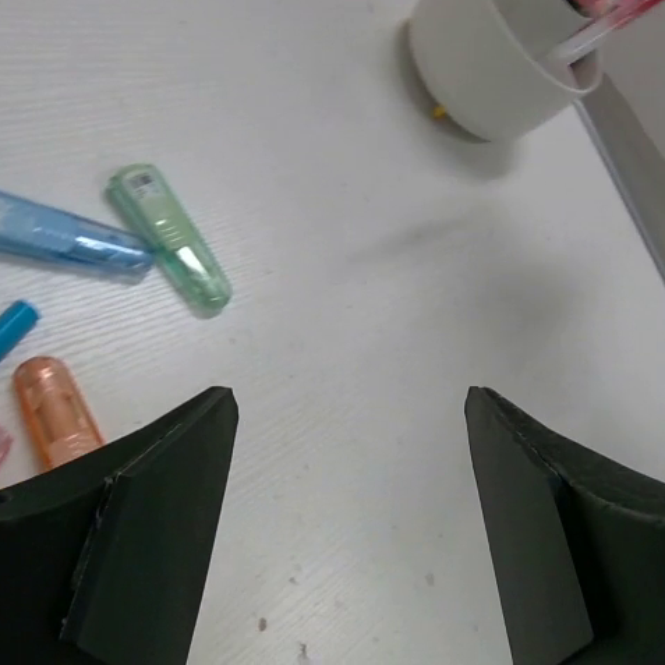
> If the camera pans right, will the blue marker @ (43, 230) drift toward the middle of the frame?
no
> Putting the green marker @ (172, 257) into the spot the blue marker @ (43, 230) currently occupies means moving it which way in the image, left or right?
left
